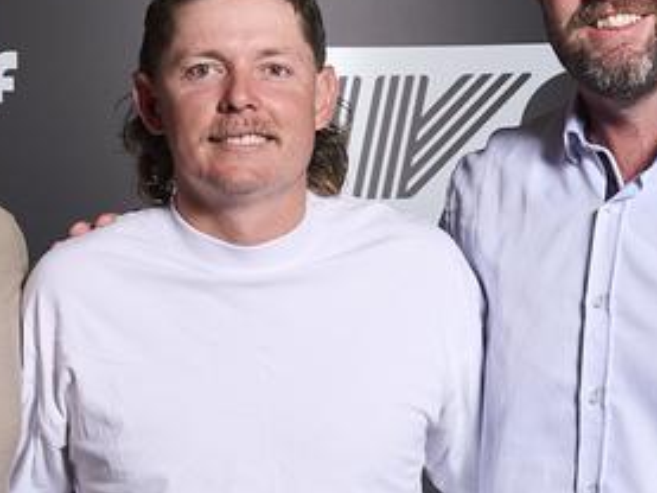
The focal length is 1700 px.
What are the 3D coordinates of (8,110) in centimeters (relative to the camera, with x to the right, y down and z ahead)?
(-58, -25, 304)

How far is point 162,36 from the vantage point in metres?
1.90

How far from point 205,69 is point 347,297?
0.30m

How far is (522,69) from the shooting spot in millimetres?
3138

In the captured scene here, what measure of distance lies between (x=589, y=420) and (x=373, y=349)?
239 mm

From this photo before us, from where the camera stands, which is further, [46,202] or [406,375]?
[46,202]

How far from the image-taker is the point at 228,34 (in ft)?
6.10

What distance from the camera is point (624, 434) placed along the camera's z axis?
5.75 feet

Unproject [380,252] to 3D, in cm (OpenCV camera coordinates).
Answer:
(6, 1, 189)

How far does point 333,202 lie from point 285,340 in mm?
229

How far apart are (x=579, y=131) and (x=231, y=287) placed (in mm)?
417

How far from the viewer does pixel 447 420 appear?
1919 millimetres

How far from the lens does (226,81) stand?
1.85m

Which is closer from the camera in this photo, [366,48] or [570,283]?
[570,283]

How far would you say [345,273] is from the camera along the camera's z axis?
1857 mm

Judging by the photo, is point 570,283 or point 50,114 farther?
point 50,114

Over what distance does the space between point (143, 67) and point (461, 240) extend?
0.42 metres

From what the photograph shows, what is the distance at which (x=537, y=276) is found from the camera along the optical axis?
185cm

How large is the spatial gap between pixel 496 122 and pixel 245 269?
1369 millimetres

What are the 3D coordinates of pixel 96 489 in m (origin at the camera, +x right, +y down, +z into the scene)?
(-0.24, 0.26, 1.79)

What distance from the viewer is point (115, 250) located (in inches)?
73.7
